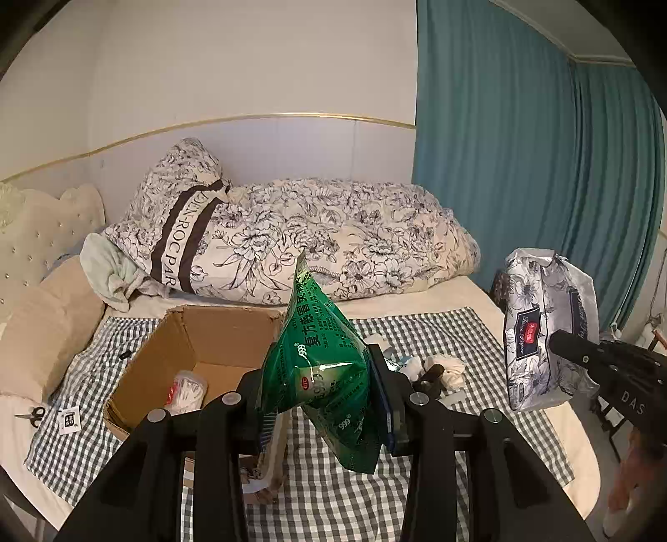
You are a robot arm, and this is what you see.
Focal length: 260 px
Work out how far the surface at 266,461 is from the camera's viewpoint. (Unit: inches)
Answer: 8.4
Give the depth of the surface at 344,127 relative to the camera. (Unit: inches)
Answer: 44.3
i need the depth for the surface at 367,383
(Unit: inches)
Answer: 3.7
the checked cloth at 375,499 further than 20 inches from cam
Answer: No
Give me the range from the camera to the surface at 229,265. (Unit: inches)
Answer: 24.3
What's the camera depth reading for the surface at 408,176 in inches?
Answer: 49.7
